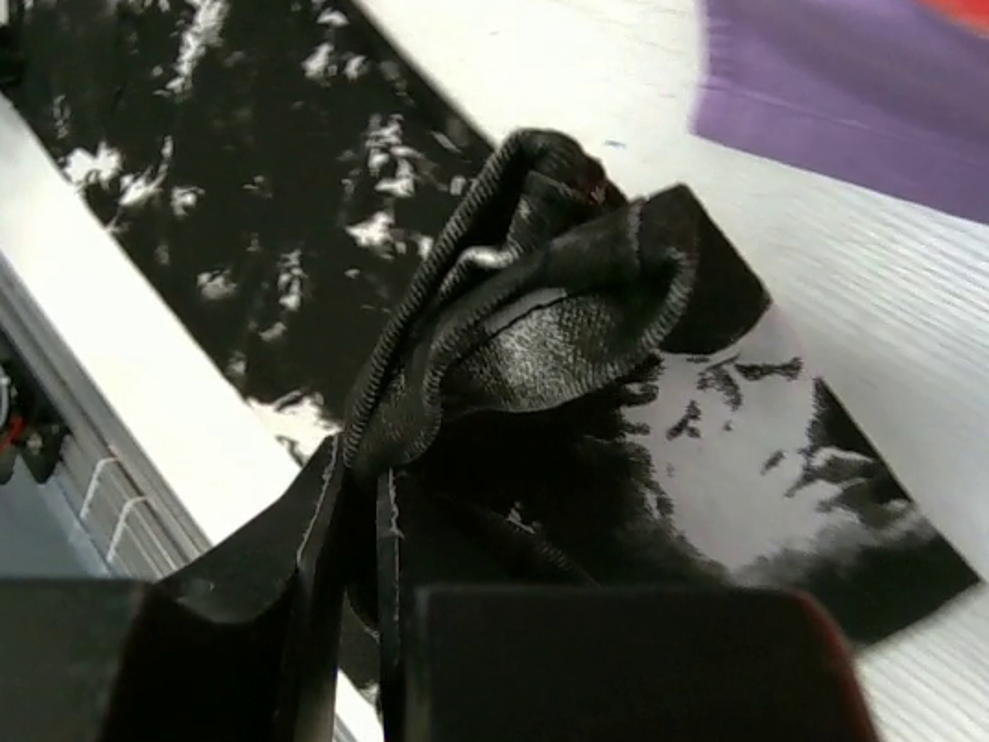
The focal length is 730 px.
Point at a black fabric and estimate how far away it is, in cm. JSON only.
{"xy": [281, 174], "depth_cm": 42.3}
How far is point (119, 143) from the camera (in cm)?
53.0
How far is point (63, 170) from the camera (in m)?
0.592
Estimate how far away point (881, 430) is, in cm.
24.5
